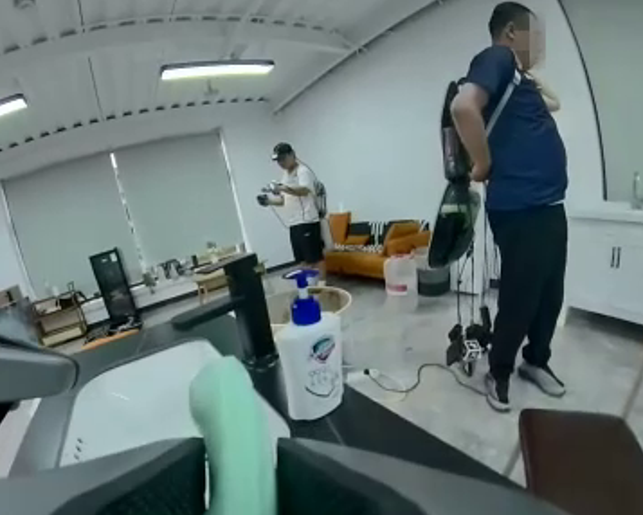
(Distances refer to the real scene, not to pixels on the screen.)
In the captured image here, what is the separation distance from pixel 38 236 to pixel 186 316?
390.3 cm

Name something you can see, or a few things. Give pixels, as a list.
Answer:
- person (525, 191)

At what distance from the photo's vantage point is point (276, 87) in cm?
353.6

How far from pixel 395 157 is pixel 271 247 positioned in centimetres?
210.9

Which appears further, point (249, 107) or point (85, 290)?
point (249, 107)

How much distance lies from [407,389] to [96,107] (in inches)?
154.46

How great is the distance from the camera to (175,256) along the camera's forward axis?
335.5 centimetres

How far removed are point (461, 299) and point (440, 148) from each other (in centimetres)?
128.9

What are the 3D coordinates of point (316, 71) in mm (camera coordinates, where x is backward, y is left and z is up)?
(-3066, -41, 2214)

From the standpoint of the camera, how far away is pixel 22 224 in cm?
216.9

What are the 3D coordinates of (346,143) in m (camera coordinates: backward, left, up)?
(-3.199, -0.324, 1.319)

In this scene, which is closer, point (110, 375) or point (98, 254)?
point (110, 375)

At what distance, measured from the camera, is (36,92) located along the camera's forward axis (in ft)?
4.88

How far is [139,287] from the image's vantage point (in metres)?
2.97

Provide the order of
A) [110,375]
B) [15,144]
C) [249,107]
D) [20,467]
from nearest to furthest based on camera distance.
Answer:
[20,467]
[110,375]
[15,144]
[249,107]

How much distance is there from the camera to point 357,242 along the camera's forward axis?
316.9 cm

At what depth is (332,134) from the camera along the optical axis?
10.904 feet

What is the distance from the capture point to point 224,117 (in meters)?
3.56
